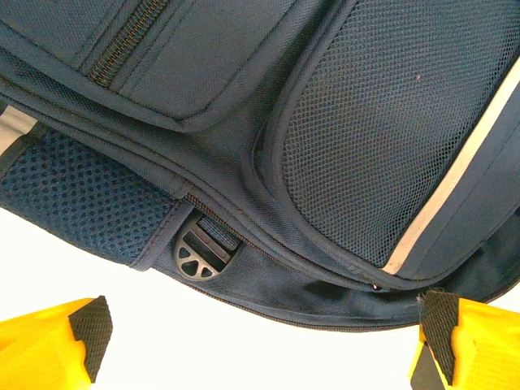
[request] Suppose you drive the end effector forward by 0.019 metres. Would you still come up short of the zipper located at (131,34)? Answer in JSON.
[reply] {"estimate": true}
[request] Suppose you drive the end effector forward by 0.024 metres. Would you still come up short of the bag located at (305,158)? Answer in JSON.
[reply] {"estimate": true}
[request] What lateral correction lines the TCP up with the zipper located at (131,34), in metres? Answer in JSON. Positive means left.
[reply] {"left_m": 0.04}
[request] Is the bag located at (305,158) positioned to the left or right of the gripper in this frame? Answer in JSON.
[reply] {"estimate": "right"}
